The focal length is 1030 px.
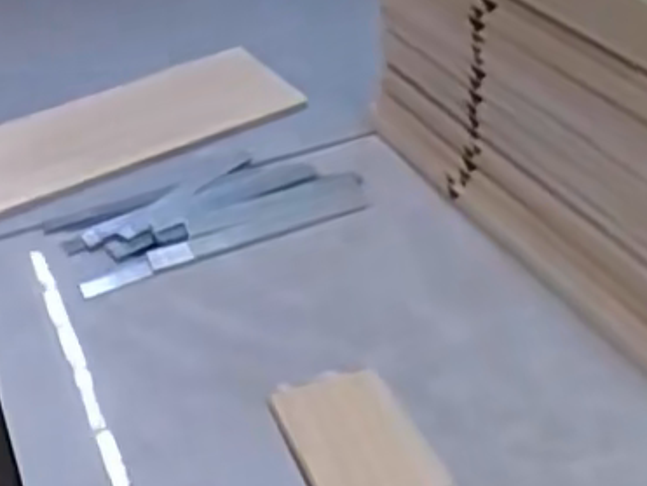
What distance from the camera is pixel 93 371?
1.775 ft

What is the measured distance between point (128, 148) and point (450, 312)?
0.25 m

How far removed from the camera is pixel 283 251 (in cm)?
62.4

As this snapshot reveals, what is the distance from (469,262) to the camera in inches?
24.44

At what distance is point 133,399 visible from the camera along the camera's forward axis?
0.53 meters

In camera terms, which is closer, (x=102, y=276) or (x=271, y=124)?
(x=102, y=276)

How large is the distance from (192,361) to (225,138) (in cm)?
20.9

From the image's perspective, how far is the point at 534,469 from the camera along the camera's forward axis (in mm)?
518

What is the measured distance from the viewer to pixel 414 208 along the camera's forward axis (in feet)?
2.14

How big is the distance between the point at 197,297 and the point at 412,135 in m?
0.20

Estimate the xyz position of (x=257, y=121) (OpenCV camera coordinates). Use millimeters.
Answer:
(-46, -86, 722)

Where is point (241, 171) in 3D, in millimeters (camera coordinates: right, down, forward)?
(-54, -47, 677)

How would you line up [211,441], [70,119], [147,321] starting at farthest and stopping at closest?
[70,119] > [147,321] > [211,441]

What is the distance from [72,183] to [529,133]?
0.961 ft

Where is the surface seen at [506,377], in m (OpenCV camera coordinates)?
(0.092, 0.068, 0.557)

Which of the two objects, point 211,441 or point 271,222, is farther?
point 271,222

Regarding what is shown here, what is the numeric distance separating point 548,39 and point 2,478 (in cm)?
100.3

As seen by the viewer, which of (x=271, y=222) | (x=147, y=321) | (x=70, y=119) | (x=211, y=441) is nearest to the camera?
(x=211, y=441)

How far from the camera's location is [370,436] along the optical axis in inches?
19.40

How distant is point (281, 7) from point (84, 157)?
0.43 metres

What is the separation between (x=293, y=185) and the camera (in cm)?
66.4

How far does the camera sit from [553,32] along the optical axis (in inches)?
20.34

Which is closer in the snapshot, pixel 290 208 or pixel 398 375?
pixel 398 375
